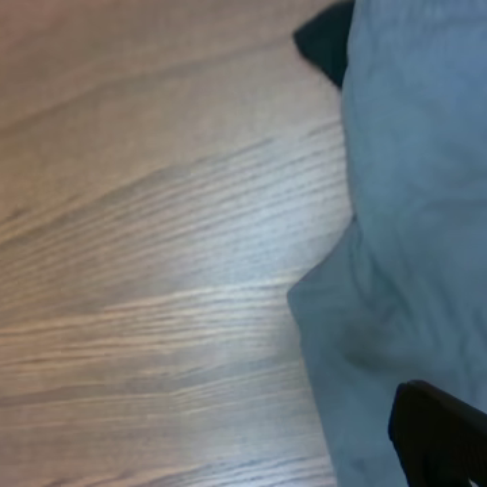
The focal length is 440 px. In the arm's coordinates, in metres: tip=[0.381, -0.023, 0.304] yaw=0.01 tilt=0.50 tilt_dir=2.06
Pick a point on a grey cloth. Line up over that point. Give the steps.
Grey cloth: at (463, 295)
Where the gripper would land: (271, 284)
Gap right in the image ≈ 0.142 m
Gap up in the image ≈ -0.001 m
Image right, in the arm's axes = (cos(yaw), sin(yaw)) = (cos(0.01), sin(0.01)) = (1.000, 0.010)
Image up, in the arm's axes = (-sin(yaw), cos(yaw)) = (-0.010, 1.000)
Move = gap right × image right + gap up × image up = 0.142 × (1.000, 0.010) + (-0.001) × (-0.010, 1.000) = (0.142, 0.000) m
Goal = tip + move = (0.381, -0.023) + (0.142, 0.000) = (0.523, -0.023) m
Distance to move = √(0.142² + 0.000²) = 0.142 m
Lined up before the move (within 0.02 m)? 0.142 ≥ 0.02, so no
